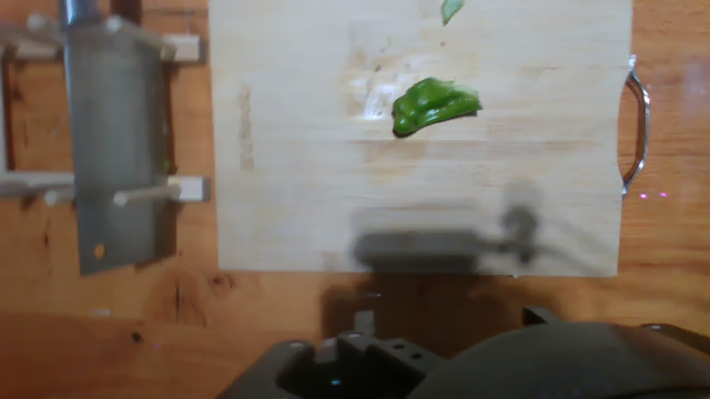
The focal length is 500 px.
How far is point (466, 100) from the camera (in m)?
0.381
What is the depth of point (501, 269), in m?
0.418
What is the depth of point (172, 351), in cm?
44.6
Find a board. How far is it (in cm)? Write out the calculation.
Pixel: (484, 197)
Endpoints: (215, 137), (616, 137)
Size in pixels = 616 - 215 = 401 px
True size ≈ 32.3 cm
Distance = focal length · true size / size in pixels = 500 · 32.3 / 401 = 40.3 cm
